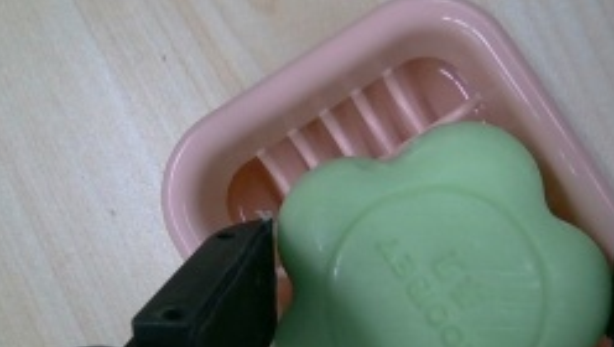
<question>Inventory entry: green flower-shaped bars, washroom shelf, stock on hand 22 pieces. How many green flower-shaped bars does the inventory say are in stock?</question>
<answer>The inventory lists 22 pieces in stock.</answer>
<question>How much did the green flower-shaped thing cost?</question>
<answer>I can't tell its price from a photo.</answer>
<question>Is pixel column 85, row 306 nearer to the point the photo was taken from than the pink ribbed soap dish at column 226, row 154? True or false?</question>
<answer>false</answer>
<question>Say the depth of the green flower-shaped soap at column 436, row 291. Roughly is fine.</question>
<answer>9 cm</answer>
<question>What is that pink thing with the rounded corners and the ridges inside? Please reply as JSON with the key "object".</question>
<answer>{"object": "soap dish"}</answer>
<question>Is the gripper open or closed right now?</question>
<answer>It looks open.</answer>
